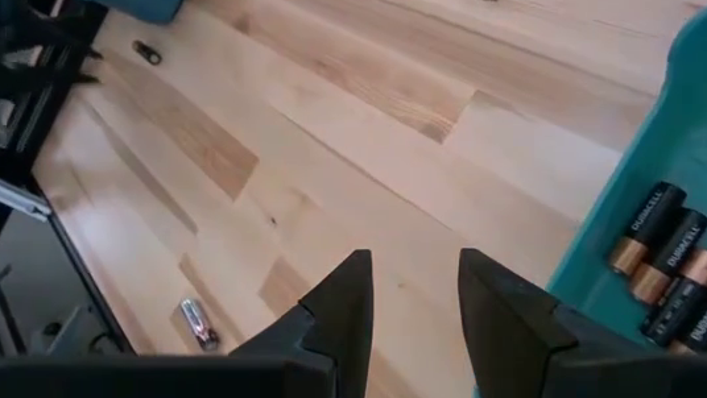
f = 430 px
What depth does the camera see the spot at pixel (554, 177) at?
[A] 244 millimetres
[B] 436 millimetres
[C] 777 millimetres
[D] 1386 millimetres
Answer: [A]
What depth does the camera see the spot at pixel (463, 170) at?
[A] 133 millimetres
[B] 276 millimetres
Answer: [B]
What depth does the camera see the spot at pixel (114, 100) at?
[A] 783 millimetres
[B] 551 millimetres
[C] 387 millimetres
[D] 272 millimetres
Answer: [B]
What depth does the camera see the spot at pixel (285, 236) at?
[A] 672 millimetres
[B] 181 millimetres
[C] 1295 millimetres
[D] 348 millimetres
Answer: [D]
